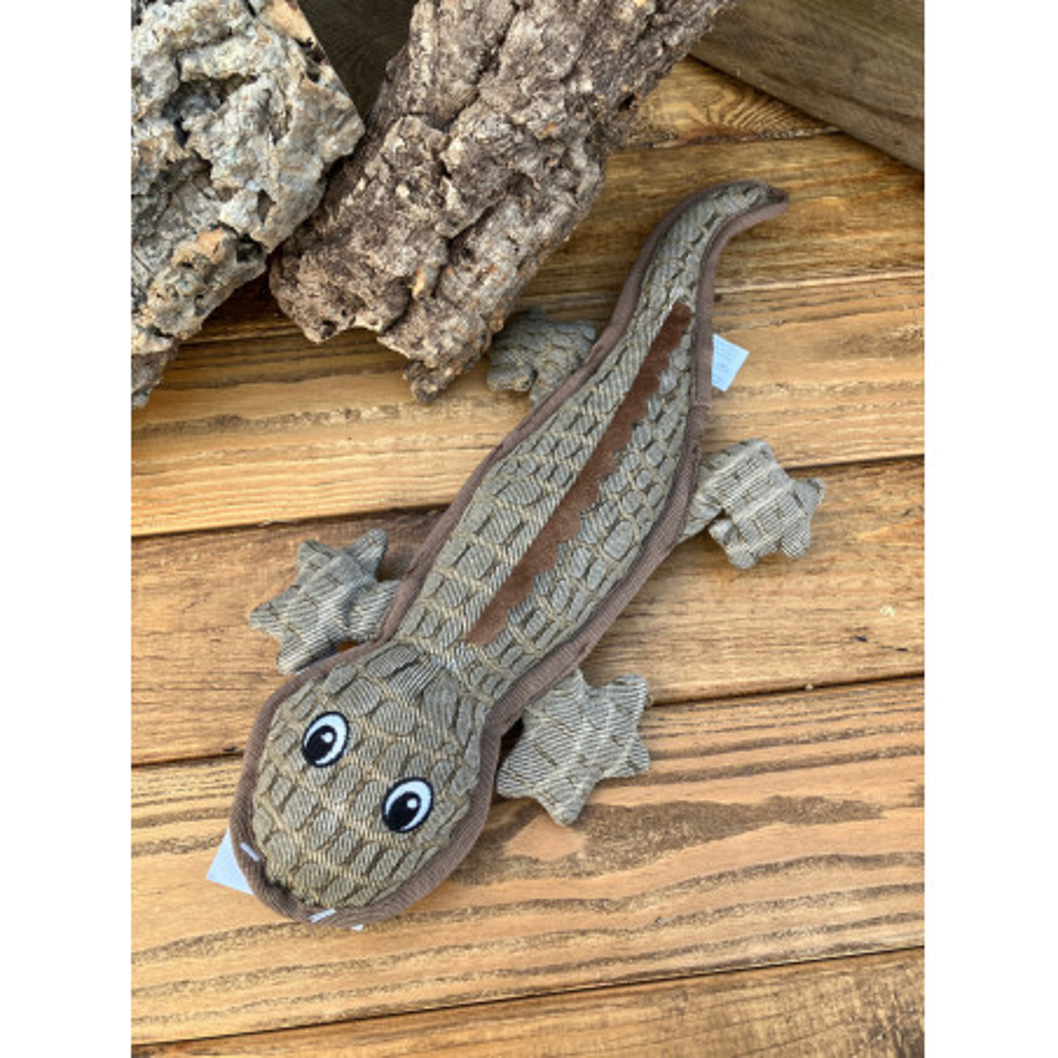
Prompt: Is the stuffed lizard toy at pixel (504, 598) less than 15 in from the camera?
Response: No.

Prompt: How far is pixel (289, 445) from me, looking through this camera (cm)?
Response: The depth of pixel (289, 445) is 95.1 cm.

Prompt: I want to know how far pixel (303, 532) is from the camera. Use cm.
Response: Pixel (303, 532) has a depth from the camera of 93.3 cm.

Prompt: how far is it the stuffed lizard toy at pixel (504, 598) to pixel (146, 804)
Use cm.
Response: The segment joining the stuffed lizard toy at pixel (504, 598) and pixel (146, 804) has a length of 24.3 cm.

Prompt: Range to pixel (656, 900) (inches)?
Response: The distance between the lens and pixel (656, 900) is 34.6 in.

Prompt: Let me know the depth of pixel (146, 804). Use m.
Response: The z-distance from the camera to pixel (146, 804) is 0.884 m.

